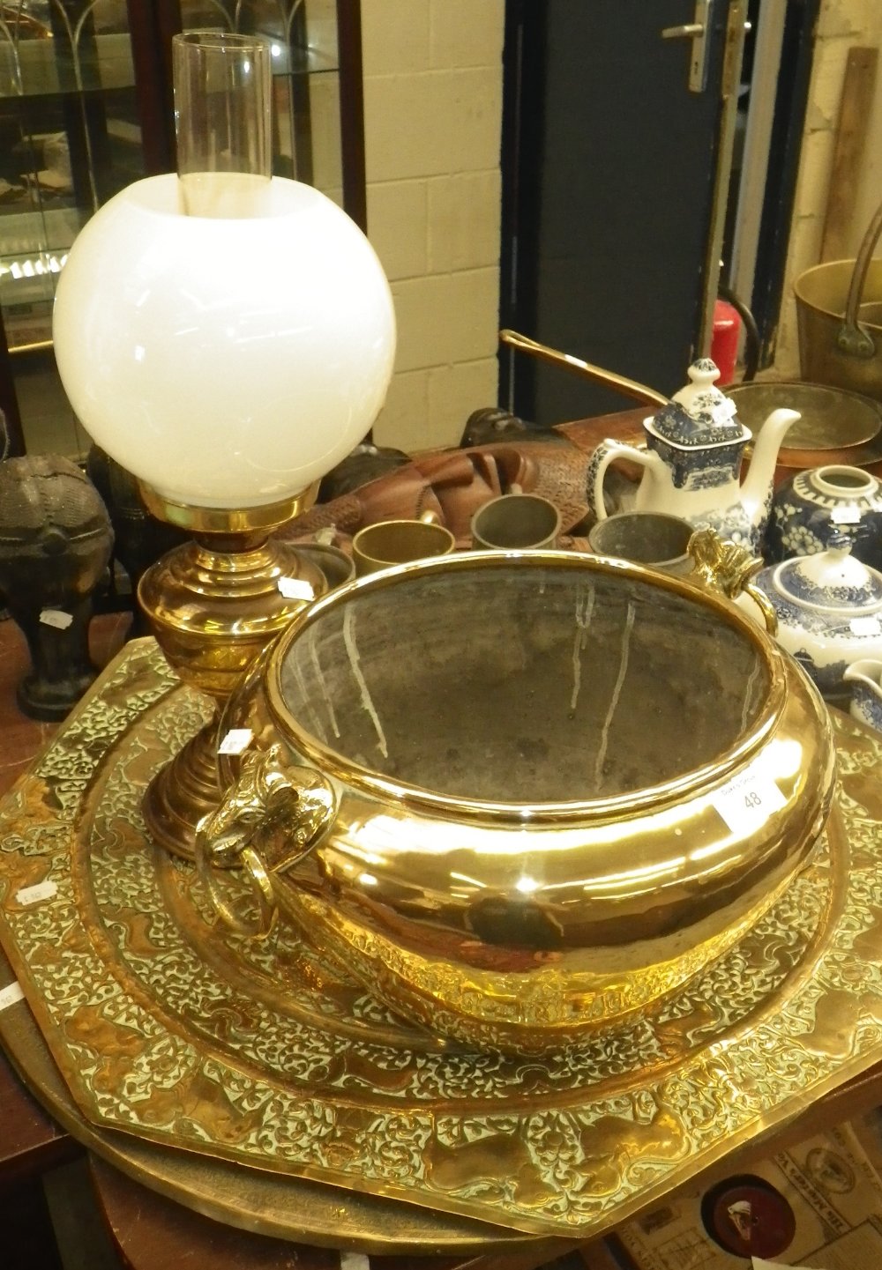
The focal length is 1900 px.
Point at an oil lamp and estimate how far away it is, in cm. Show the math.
Pixel: (225, 375)
Endpoints: (187, 851), (231, 38)
Apparent size = sqrt((231 - 187)**2 + (851 - 38)**2) = 814 px
Physical size ~ 55.6 cm
Depth = focal length * physical size / apparent size = 1900 * 55.6 / 814 = 129.8 cm
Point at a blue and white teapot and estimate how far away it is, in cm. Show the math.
Pixel: (699, 463)
Endpoints: (590, 463), (773, 463)
Apparent size = 773 - 590 = 183 px
Physical size ~ 17.3 cm
Depth = focal length * physical size / apparent size = 1900 * 17.3 / 183 = 179.6 cm
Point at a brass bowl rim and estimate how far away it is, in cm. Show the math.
Pixel: (524, 809)
Endpoints: (268, 699), (783, 702)
Apparent size = sqrt((783 - 268)**2 + (702 - 699)**2) = 515 px
Physical size ~ 32.9 cm
Depth = focal length * physical size / apparent size = 1900 * 32.9 / 515 = 121.4 cm
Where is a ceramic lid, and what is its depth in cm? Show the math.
Pixel: (699, 413)
Endpoints: (654, 435), (729, 397)
Apparent size = sqrt((729 - 654)**2 + (435 - 397)**2) = 84 px
Physical size ~ 7.9 cm
Depth = focal length * physical size / apparent size = 1900 * 7.9 / 84 = 178.7 cm
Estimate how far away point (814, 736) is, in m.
1.28
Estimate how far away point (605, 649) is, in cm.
144.0
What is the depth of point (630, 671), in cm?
143.7
